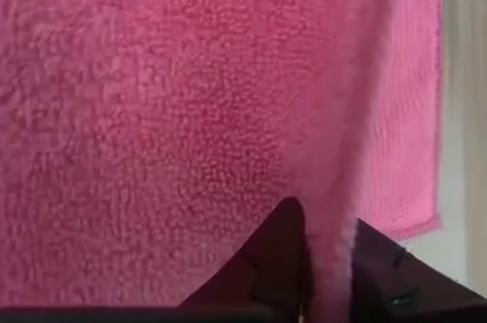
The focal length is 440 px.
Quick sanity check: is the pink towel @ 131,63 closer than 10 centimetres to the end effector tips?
Yes
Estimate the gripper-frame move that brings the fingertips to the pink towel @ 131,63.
Left 4.5 centimetres; up 3.4 centimetres; forward 1.6 centimetres
